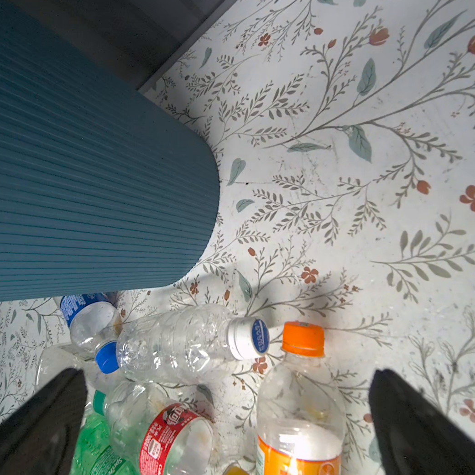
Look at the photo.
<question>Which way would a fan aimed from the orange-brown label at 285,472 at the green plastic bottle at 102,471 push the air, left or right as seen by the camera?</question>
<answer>left</answer>
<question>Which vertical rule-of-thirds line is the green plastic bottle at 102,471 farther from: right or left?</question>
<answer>right</answer>
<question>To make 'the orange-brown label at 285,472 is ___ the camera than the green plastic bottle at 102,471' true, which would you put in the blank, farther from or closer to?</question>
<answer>closer to</answer>
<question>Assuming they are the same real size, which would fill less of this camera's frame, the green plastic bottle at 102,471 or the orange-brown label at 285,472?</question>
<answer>the green plastic bottle</answer>
